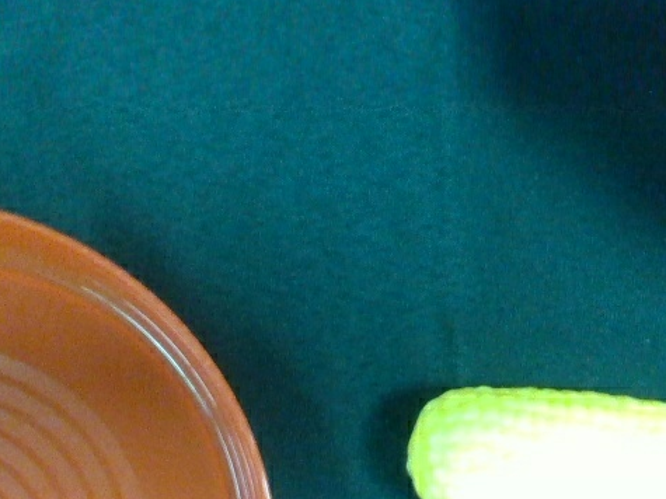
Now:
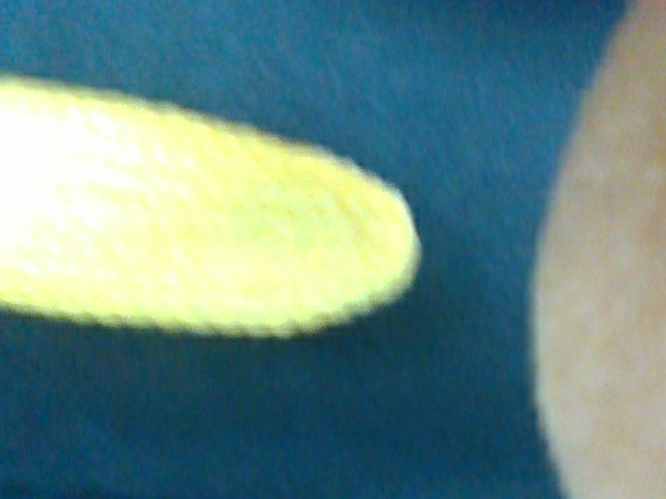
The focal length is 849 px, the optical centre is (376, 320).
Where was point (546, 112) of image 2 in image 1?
out of view
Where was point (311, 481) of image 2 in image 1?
out of view
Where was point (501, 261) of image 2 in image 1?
out of view
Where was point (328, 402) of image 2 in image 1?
out of view
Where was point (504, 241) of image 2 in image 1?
out of view
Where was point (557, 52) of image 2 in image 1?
out of view
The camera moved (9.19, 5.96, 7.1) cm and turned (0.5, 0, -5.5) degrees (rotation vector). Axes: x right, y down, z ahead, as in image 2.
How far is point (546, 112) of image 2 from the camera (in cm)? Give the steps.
Same point in image 1: out of view, so can't triangulate
Depth: about 15.6 cm
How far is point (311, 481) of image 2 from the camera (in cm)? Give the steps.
Same point in image 1: out of view, so can't triangulate
Depth: about 15.9 cm
